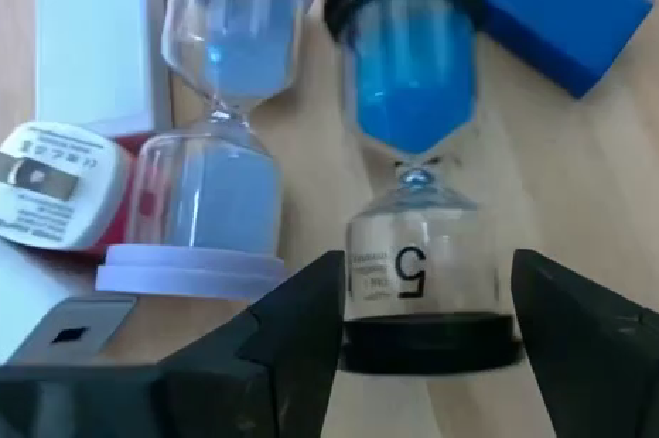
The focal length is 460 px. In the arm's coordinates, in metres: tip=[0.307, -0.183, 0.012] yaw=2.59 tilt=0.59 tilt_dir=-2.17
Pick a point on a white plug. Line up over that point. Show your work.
White plug: pixel (40, 191)
Where the gripper would land: (432, 267)
Error right in the image ≈ -0.090 m
Error up in the image ≈ 0.016 m
Image right, in the arm's axes = (cos(yaw), sin(yaw)) = (cos(2.59), sin(2.59)) = (-0.852, 0.524)
Image up, in the arm's axes = (-sin(yaw), cos(yaw)) = (-0.524, -0.852)
Move = error right × image right + error up × image up = -0.090 × (-0.852, 0.524) + 0.016 × (-0.524, -0.852) = (0.068, -0.061) m
Goal = tip + move = (0.307, -0.183) + (0.068, -0.061) = (0.375, -0.244) m
Distance to move = √(0.068² + (-0.061)²) = 0.091 m
Lined up already (within 0.02 m)? 0.091 ≥ 0.02, so no
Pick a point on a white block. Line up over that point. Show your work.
White block: pixel (101, 43)
Where the gripper would land: (432, 267)
Error right in the image ≈ -0.096 m
Error up in the image ≈ 0.066 m
Image right, in the arm's axes = (cos(yaw), sin(yaw)) = (cos(2.59), sin(2.59)) = (-0.852, 0.524)
Image up, in the arm's axes = (-sin(yaw), cos(yaw)) = (-0.524, -0.852)
Move = error right × image right + error up × image up = -0.096 × (-0.852, 0.524) + 0.066 × (-0.524, -0.852) = (0.047, -0.107) m
Goal = tip + move = (0.307, -0.183) + (0.047, -0.107) = (0.354, -0.290) m
Distance to move = √(0.047² + (-0.107)²) = 0.117 m
Lined up already (within 0.02 m)? 0.117 ≥ 0.02, so no
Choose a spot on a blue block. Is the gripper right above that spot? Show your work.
Blue block: pixel (549, 6)
Where the gripper would land: (432, 267)
Error right in the image ≈ 0.039 m
Error up in the image ≈ 0.080 m
Image right, in the arm's axes = (cos(yaw), sin(yaw)) = (cos(2.59), sin(2.59)) = (-0.852, 0.524)
Image up, in the arm's axes = (-sin(yaw), cos(yaw)) = (-0.524, -0.852)
Move = error right × image right + error up × image up = 0.039 × (-0.852, 0.524) + 0.080 × (-0.524, -0.852) = (-0.075, -0.048) m
Goal = tip + move = (0.307, -0.183) + (-0.075, -0.048) = (0.232, -0.231) m
Distance to move = √((-0.075)² + (-0.048)²) = 0.089 m
Lined up (within 0.02 m)? 0.089 ≥ 0.02, so no
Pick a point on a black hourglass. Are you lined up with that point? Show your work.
Black hourglass: pixel (415, 184)
Where the gripper would land: (432, 267)
Error right in the image ≈ -0.005 m
Error up in the image ≈ 0.021 m
Image right, in the arm's axes = (cos(yaw), sin(yaw)) = (cos(2.59), sin(2.59)) = (-0.852, 0.524)
Image up, in the arm's axes = (-sin(yaw), cos(yaw)) = (-0.524, -0.852)
Move = error right × image right + error up × image up = -0.005 × (-0.852, 0.524) + 0.021 × (-0.524, -0.852) = (-0.007, -0.021) m
Goal = tip + move = (0.307, -0.183) + (-0.007, -0.021) = (0.300, -0.204) m
Distance to move = √((-0.007)² + (-0.021)²) = 0.022 m
Lined up (within 0.02 m)? 0.022 ≥ 0.02, so no
